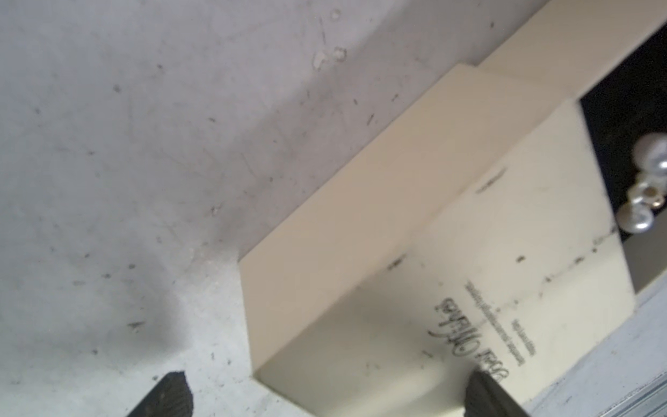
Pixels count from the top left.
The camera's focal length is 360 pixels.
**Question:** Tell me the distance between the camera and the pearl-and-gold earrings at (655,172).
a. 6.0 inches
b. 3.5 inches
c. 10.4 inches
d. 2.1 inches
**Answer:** b.

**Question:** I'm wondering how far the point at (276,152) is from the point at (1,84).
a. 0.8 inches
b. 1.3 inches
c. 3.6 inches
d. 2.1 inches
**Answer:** d.

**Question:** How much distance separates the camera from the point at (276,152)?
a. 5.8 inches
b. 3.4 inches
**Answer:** b.

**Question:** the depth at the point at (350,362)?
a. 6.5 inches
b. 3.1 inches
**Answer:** b.

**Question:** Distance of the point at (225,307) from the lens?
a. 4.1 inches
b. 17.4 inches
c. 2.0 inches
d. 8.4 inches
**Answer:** a.

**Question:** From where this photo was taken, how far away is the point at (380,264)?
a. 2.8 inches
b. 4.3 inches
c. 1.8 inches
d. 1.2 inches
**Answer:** a.

